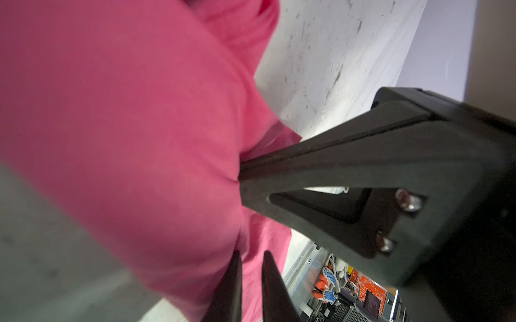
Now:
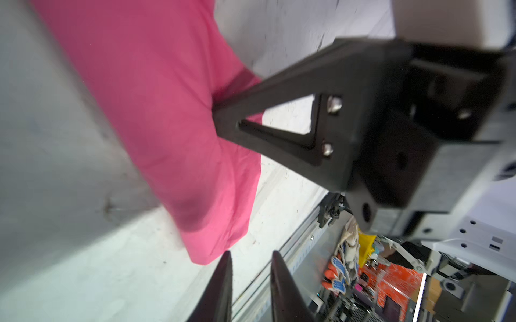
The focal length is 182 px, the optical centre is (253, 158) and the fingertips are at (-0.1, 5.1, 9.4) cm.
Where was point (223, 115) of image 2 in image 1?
[252, 185]
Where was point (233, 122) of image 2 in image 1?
[263, 193]
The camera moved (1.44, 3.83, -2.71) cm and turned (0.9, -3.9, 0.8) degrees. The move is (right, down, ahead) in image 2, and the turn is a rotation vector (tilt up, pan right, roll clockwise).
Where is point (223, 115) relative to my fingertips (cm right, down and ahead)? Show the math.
In image 1: (252, 185)
Lens distortion: small
With the camera's turn undone = (252, 185) rotated by (-0.9, 3.9, -0.8) degrees = (265, 188)
Shift in y = 188 - 115 = 73 px
Pixels from centre = 188 - 158 = 30 px
Depth = (focal length * move down - pixels from centre * move ahead) / shift = (182 * 3.83 - 30 * (-2.71)) / 73 = (697.06 - (-81.3)) / 73 = 778.36 / 73 = 10.7 cm
Right of the camera = (x - centre x) * depth / focal length = (223 - 253) * 10.7 / 182 = -1.8 cm
Down from the camera = (y - centre y) * depth / focal length = (115 - 158) * 10.7 / 182 = -2.5 cm
Offset = (right, down, depth) - fingertips = (-1.8, -2.5, 10.7) - (-0.1, 5.1, 9.4) = (-1.7, -7.6, 1.3) cm
Would the fingertips close on that exact spot? no
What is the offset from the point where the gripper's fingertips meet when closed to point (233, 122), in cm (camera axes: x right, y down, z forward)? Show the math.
In image 1: (263, 193)
Lens distortion: small
With the camera's turn undone = (263, 193) rotated by (-0.9, 3.9, -0.8) degrees = (276, 196)
Shift in y = 196 - 122 = 74 px
Pixels from centre = 196 - 158 = 38 px
Depth = (focal length * move down - pixels from centre * move ahead) / shift = (182 * 3.83 - 38 * (-2.71)) / 74 = (697.06 - (-102.98)) / 74 = 800.04 / 74 = 10.8 cm
Right of the camera = (x - centre x) * depth / focal length = (233 - 253) * 10.8 / 182 = -1.2 cm
Down from the camera = (y - centre y) * depth / focal length = (122 - 158) * 10.8 / 182 = -2.1 cm
Offset = (right, down, depth) - fingertips = (-1.2, -2.1, 10.8) - (-0.1, 5.1, 9.4) = (-1.1, -7.2, 1.4) cm
Would the fingertips close on that exact spot? no
